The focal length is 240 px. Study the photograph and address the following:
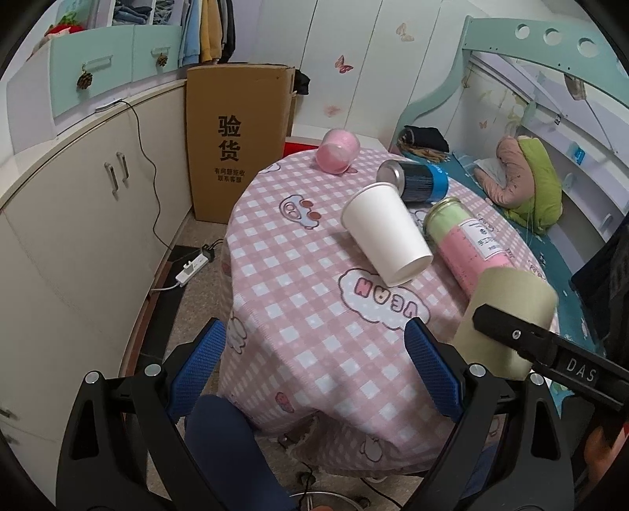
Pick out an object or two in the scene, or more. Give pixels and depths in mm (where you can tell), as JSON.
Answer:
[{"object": "bunk bed", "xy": [523, 130]}, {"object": "counter", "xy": [299, 299], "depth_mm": 207}]

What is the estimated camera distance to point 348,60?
1.210m

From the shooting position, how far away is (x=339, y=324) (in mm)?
196

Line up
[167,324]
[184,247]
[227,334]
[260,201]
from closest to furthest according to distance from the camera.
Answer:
[227,334], [260,201], [167,324], [184,247]

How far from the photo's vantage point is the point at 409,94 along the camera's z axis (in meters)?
1.357

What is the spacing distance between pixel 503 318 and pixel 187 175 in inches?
51.06

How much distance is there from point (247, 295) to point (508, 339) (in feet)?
0.641

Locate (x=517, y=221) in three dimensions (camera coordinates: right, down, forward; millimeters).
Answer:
(1297, -203, 1131)

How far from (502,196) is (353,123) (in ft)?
3.763

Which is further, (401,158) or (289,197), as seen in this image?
(401,158)

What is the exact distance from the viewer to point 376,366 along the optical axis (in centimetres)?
17.4

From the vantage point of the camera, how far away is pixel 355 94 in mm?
1395

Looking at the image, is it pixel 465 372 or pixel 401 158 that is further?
pixel 401 158

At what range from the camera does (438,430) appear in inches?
5.33

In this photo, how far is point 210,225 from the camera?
1.240 m

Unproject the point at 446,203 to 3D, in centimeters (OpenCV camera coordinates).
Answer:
(16.3, -6.1, 26.4)

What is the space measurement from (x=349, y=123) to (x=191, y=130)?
43.73 inches

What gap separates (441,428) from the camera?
136mm
